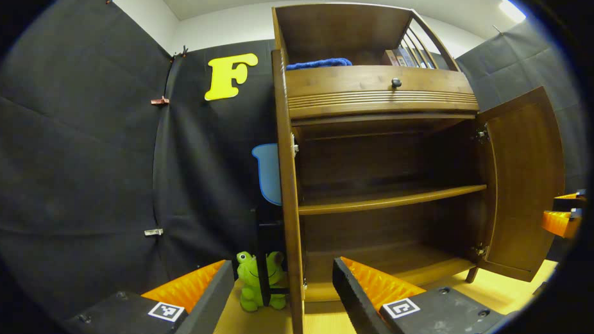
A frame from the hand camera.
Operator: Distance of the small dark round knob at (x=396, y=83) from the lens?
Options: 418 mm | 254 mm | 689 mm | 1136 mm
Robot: 418 mm
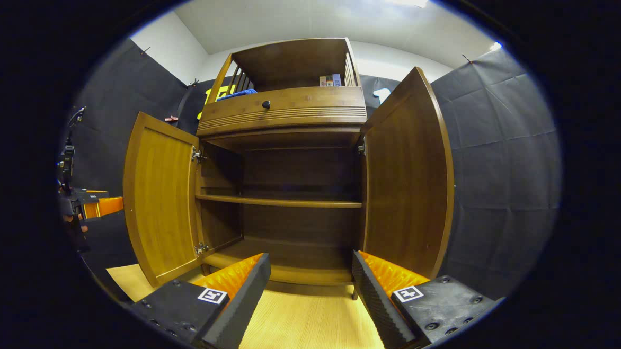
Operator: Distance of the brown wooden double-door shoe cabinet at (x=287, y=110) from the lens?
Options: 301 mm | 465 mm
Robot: 465 mm
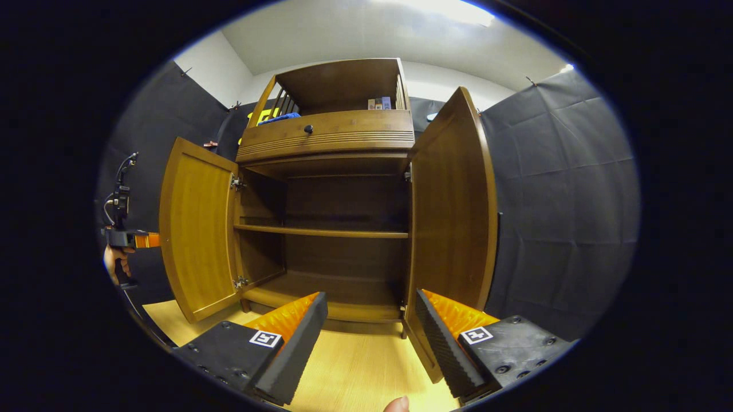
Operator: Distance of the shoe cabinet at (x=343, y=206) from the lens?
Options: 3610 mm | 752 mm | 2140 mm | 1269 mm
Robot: 752 mm
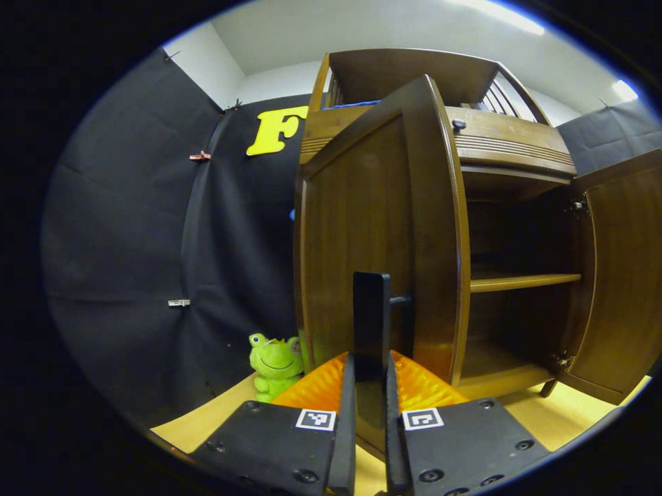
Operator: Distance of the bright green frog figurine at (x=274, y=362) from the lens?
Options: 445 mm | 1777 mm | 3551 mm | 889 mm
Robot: 445 mm
